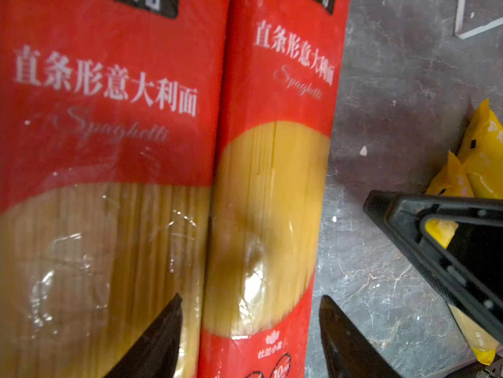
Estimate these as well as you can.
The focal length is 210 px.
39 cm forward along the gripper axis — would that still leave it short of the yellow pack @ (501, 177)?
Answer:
no
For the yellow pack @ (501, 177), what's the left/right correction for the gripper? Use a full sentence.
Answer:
To line the gripper up with the yellow pack @ (501, 177), it needs to move 0.308 m to the right.
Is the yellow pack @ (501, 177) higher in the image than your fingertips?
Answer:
Yes.
